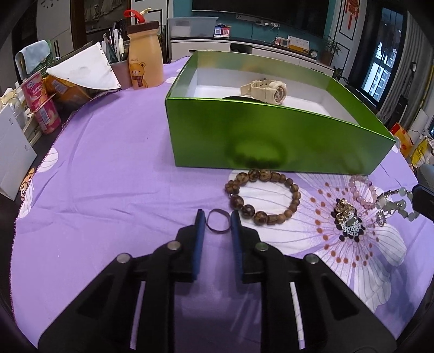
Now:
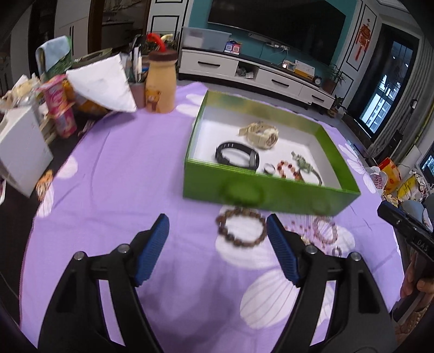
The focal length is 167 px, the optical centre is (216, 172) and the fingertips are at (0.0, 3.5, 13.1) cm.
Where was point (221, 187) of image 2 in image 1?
[227, 144]
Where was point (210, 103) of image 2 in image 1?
[203, 64]
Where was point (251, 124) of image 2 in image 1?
[253, 81]
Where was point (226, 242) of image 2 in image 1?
[244, 219]
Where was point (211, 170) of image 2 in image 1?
[207, 110]
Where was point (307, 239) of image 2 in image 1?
[348, 203]
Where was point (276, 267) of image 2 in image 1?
[320, 245]
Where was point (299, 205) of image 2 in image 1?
[330, 162]
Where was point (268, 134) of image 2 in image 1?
[275, 86]
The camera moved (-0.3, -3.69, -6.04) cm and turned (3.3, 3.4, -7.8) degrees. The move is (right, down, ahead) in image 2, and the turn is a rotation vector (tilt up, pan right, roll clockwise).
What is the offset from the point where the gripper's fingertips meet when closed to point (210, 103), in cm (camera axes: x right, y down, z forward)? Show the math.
Same point in image 1: (203, 64)
Lens distortion: too large to triangulate
Depth ~ 32.0 cm
Right of the camera ~ -1.2 cm
Down from the camera ~ -14.0 cm
Offset = (right, down, depth) - fingertips = (-1.2, -14.0, 32.0) - (0.0, 3.5, 13.1) = (-1.2, -17.5, 18.9) cm
Would closing now pinch that exact spot? no
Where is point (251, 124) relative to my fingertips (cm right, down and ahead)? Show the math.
Same point in image 1: (253, 81)
Lens distortion: too large to triangulate
Depth ~ 33.3 cm
Right of the camera ~ 7.3 cm
Down from the camera ~ -10.0 cm
Offset = (right, down, depth) - fingertips = (7.3, -10.0, 33.3) - (0.0, 3.5, 13.1) = (7.3, -13.5, 20.2) cm
Would closing now pinch that exact spot? no
